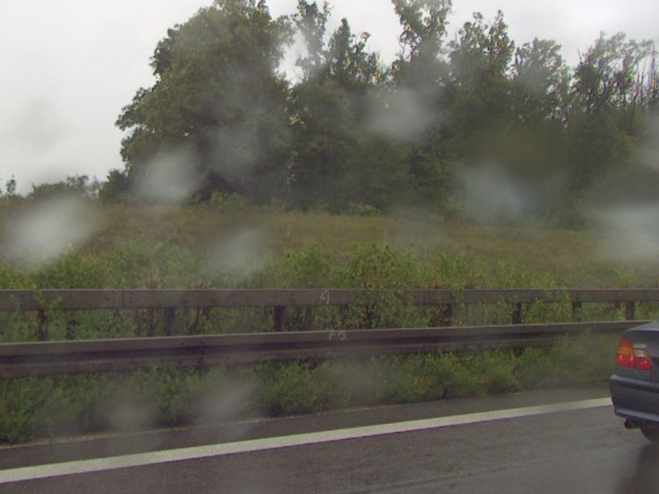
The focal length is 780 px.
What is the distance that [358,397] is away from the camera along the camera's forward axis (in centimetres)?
865

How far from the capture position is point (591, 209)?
83.5 meters

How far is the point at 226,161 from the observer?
5723 centimetres

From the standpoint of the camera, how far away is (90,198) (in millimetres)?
40967

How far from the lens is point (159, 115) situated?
65.4 meters

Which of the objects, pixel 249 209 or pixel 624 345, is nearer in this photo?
pixel 624 345

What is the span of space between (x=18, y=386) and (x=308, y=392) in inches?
118

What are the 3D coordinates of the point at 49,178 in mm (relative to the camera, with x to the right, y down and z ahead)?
(-15329, -3673, 41255)

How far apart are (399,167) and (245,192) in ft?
46.3

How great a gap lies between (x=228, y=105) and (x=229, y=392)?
5175 centimetres

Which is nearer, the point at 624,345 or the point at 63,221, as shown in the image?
the point at 624,345

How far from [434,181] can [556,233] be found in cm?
1281

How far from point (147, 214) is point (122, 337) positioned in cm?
3420

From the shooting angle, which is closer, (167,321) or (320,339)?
(167,321)

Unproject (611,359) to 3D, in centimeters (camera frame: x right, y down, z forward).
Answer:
(211, 83, 644)

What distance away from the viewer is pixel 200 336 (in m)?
7.62

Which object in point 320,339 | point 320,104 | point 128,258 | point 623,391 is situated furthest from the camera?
point 320,104

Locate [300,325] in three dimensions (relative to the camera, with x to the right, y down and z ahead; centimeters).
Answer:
(-33, 80, 842)

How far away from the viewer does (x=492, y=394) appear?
9.28m

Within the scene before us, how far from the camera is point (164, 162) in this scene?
63135 mm

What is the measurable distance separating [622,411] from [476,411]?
6.51 feet

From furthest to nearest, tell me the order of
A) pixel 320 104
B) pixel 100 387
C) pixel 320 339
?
pixel 320 104 > pixel 320 339 > pixel 100 387

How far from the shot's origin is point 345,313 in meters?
8.89
